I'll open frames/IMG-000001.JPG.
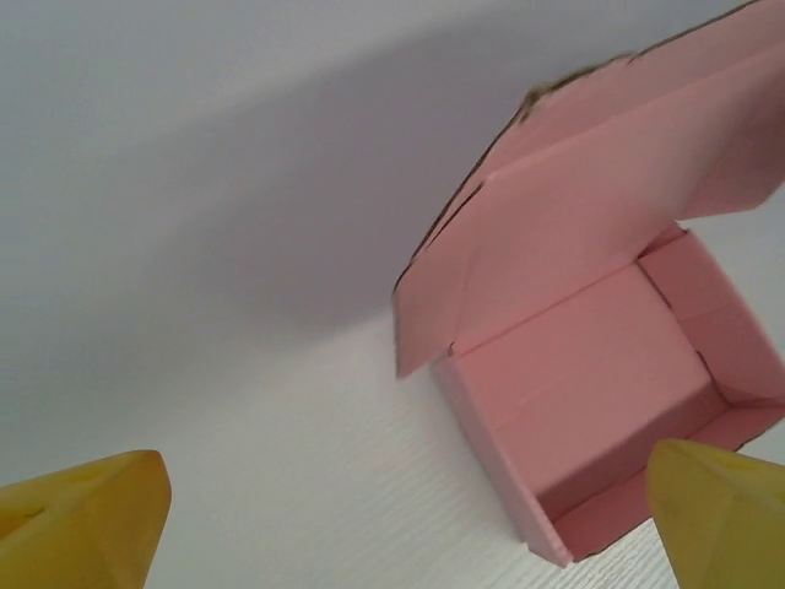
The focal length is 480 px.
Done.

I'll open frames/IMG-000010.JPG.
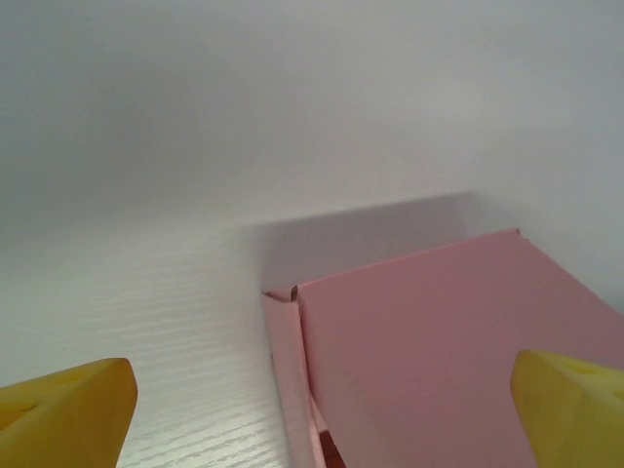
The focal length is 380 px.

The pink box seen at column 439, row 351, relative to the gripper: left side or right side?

right

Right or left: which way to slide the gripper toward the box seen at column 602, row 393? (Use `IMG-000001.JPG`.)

right

